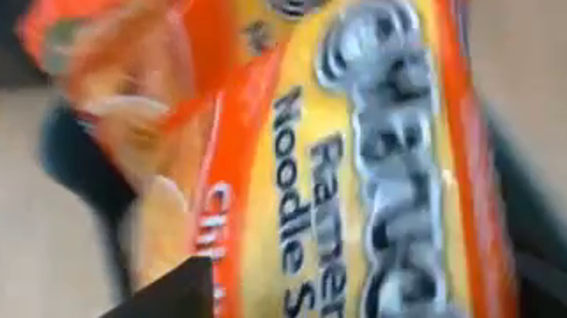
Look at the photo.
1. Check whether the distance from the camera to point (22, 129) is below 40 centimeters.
yes
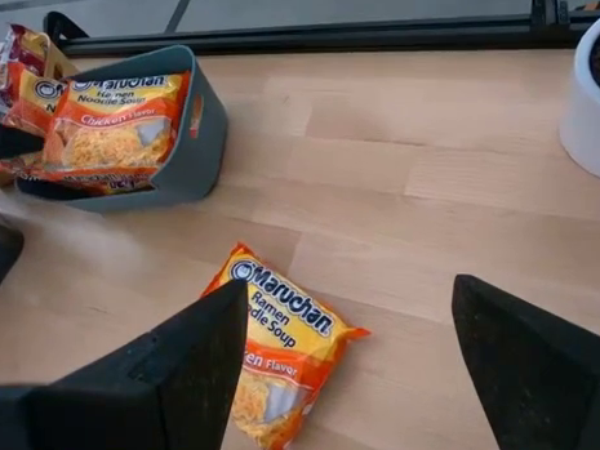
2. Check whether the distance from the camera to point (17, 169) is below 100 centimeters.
yes
